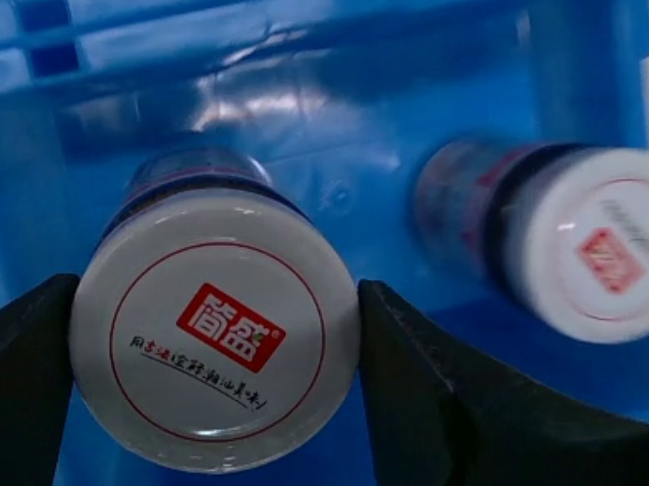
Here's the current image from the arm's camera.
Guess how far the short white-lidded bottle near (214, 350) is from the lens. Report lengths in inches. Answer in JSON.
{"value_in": 5.1}
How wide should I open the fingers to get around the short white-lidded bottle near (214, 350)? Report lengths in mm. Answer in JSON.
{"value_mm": 59}
